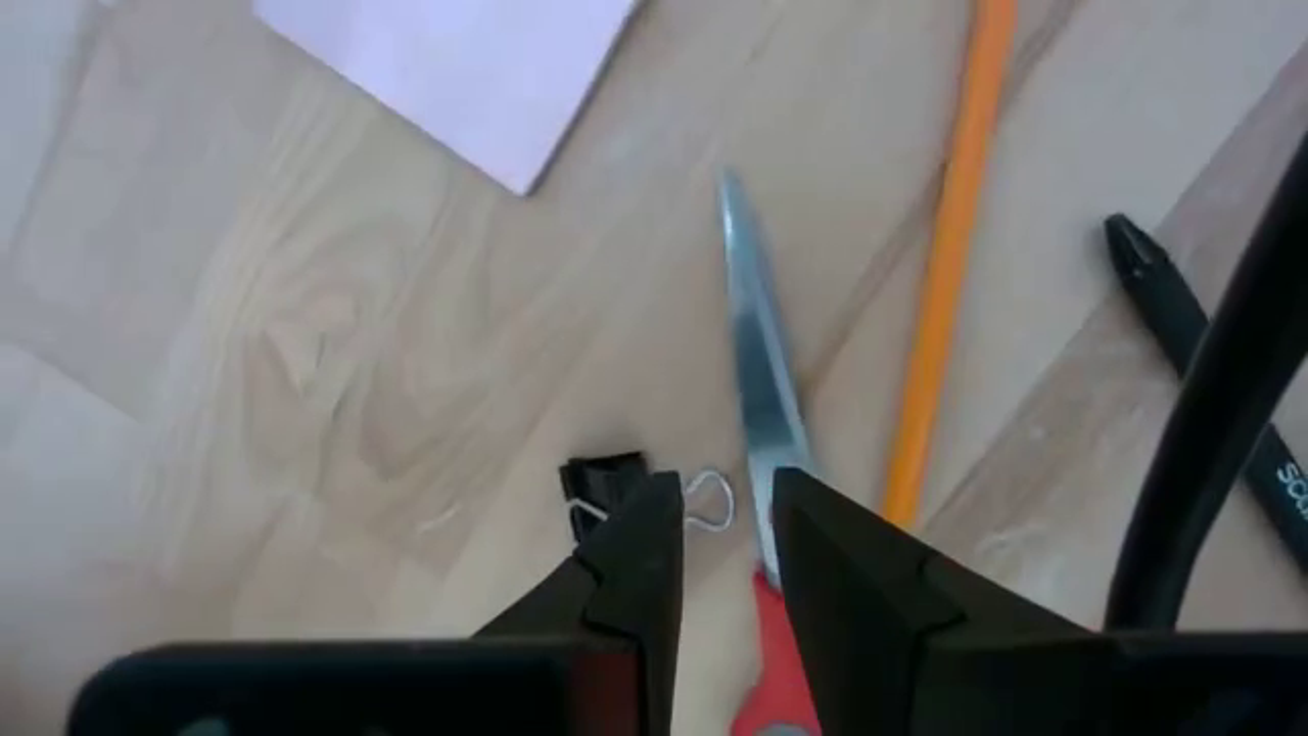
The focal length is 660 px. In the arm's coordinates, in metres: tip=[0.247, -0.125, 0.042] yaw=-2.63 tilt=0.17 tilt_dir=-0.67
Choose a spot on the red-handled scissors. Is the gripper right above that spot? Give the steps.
Red-handled scissors: pixel (755, 350)
Going straight down, the gripper lands at: (715, 409)
Gap right in the picture ≈ 0.009 m
Gap up in the picture ≈ 0.014 m
Picture right, in the arm's axes = (cos(yaw), sin(yaw)) = (cos(-2.63), sin(-2.63)) = (-0.872, -0.490)
Picture up, in the arm's axes = (-sin(yaw), cos(yaw)) = (0.490, -0.872)
Move = gap right * picture right + gap up * picture up = 0.009 * (-0.872, -0.490) + 0.014 * (0.490, -0.872) = (-0.001, -0.017) m
New position = tip + move = (0.247, -0.125) + (-0.001, -0.017) = (0.246, -0.142) m
Distance to move = sqrt((-0.001)^2 + (-0.017)^2) = 0.017 m
Lined up (within 0.02 m)? 0.017 < 0.02, so yes
